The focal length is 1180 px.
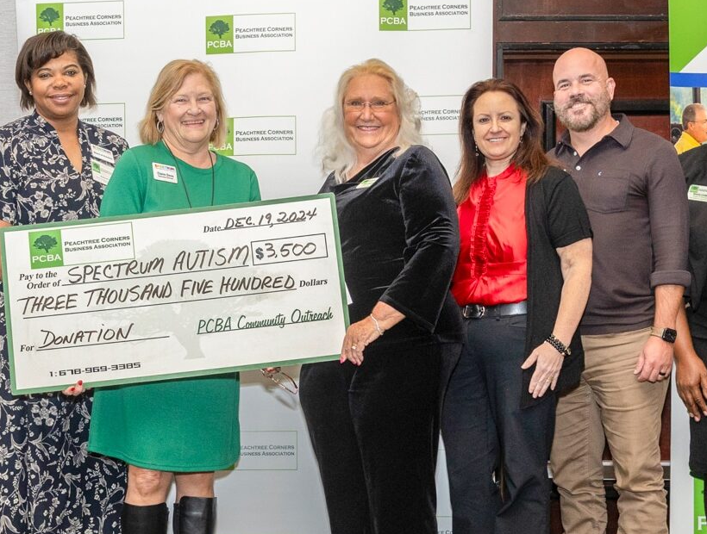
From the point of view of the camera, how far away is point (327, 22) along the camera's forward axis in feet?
11.7

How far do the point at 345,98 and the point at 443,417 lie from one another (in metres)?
0.89

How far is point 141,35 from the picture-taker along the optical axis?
3599mm

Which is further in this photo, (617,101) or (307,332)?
(617,101)

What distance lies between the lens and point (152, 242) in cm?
296

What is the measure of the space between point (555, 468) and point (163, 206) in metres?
1.36

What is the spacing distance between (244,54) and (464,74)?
26.1 inches

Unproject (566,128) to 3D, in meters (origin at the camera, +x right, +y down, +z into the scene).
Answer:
(0.70, -0.46, 3.97)

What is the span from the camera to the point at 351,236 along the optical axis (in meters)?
3.05

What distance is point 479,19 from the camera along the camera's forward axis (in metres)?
3.56

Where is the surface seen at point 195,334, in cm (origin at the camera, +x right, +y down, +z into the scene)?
(-40, 17, 297)

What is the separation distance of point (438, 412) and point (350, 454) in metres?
0.25

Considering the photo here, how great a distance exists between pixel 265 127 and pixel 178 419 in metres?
1.02

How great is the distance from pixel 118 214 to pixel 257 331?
1.51ft

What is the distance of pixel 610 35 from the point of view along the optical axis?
3965mm

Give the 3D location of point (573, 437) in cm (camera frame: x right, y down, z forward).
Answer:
(63, 49, 340)

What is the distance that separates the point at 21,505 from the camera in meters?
3.07

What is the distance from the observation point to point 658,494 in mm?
3318

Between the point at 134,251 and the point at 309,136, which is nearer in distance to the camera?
the point at 134,251

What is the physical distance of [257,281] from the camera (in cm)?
297

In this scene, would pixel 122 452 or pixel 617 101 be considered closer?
pixel 122 452
